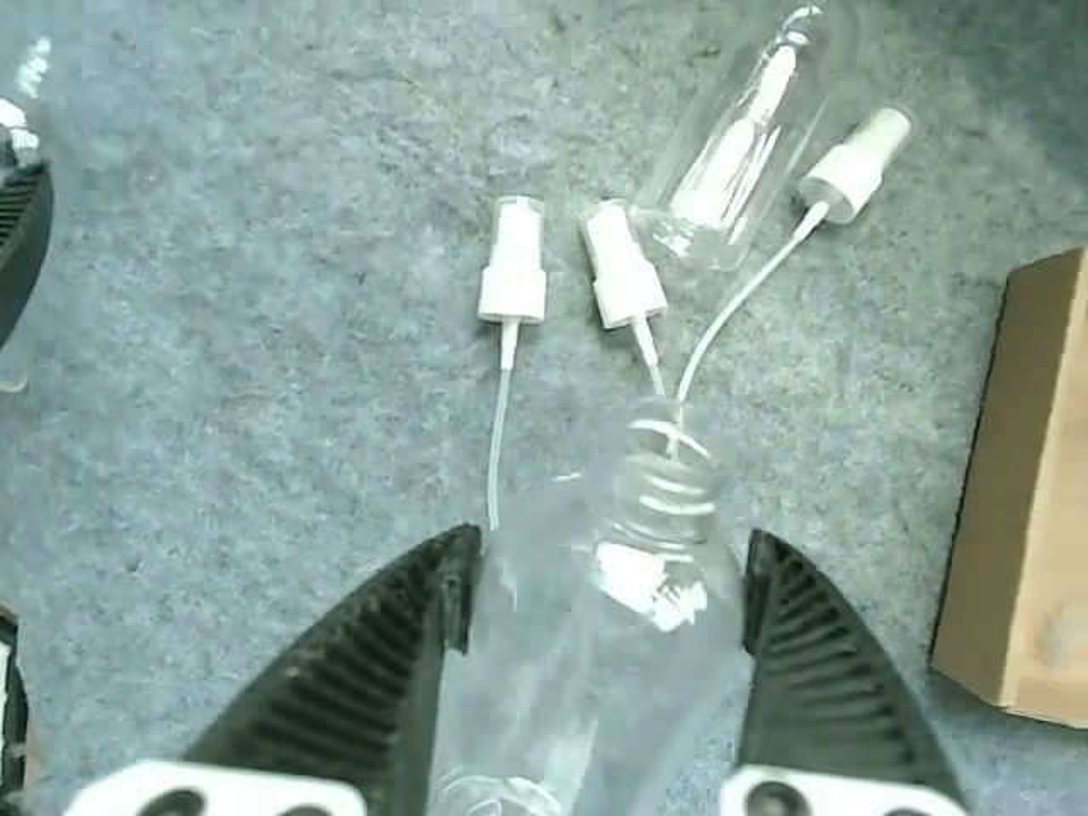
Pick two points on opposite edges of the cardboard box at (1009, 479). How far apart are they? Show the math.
Actual size ≈ 15.2 cm
Edges: (1009, 276), (1009, 711)
Size in pixels = 711 - 276 = 435 px
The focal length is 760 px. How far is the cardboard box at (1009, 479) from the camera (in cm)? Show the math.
Distance from the camera = focal length × actual size / size in pixels = 760 × 15.2 / 435 = 26.6 cm
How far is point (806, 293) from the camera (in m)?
0.283
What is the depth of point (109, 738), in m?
0.266
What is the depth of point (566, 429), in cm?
27.8
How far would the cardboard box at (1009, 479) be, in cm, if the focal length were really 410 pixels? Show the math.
Distance from the camera = focal length × actual size / size in pixels = 410 × 15.2 / 435 = 14.3 cm
